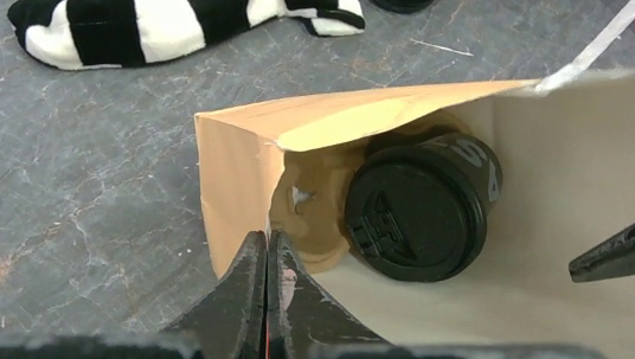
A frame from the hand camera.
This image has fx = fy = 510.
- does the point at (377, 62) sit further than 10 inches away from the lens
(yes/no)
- yes
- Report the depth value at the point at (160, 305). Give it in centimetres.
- approx. 36.3 centimetres
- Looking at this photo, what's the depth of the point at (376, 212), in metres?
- approx. 0.328 metres
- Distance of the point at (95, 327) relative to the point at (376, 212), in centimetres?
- approx. 21.0 centimetres
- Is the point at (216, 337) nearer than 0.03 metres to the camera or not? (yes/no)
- no
